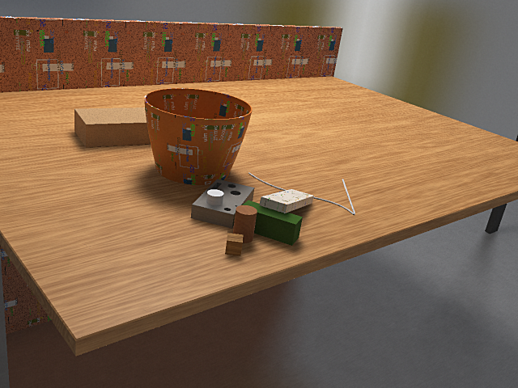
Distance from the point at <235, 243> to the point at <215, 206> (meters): 0.14m
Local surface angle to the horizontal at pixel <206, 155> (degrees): 77 deg
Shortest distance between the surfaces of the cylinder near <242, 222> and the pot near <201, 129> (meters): 0.21m
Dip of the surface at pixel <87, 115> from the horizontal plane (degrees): 1 deg
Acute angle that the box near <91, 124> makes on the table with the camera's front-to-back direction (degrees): 58 deg
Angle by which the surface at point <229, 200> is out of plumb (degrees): 90 deg
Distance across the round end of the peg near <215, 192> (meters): 0.03m
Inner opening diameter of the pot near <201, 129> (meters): 0.24m
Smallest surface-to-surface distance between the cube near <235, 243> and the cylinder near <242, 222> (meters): 0.02m
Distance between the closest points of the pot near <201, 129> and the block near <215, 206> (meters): 0.03m
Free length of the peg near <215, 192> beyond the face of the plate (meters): 0.02m
